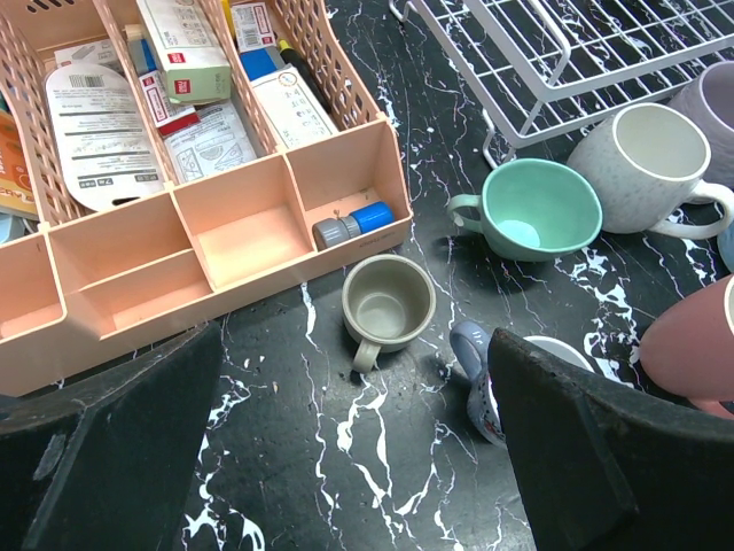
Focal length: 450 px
Q1. How far must the fingertips go to be at the salmon-pink organizer at (103, 284)? Use m.
A1. 0.228 m

